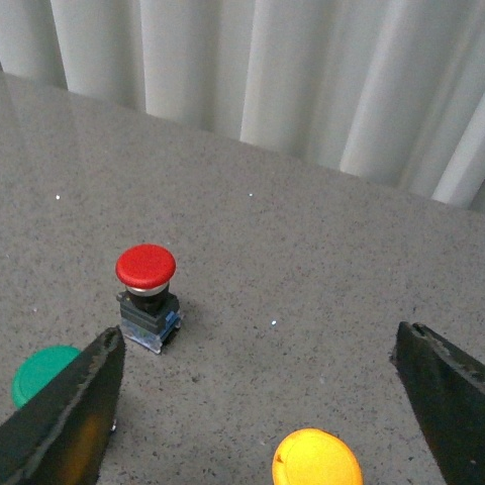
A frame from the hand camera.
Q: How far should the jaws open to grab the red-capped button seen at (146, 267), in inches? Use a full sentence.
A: The real width of the red-capped button seen at (146, 267) is roughly 1.5 in.
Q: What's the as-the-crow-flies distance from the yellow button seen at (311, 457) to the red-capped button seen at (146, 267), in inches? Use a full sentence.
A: The direct distance between the yellow button seen at (311, 457) and the red-capped button seen at (146, 267) works out to 5.6 in.
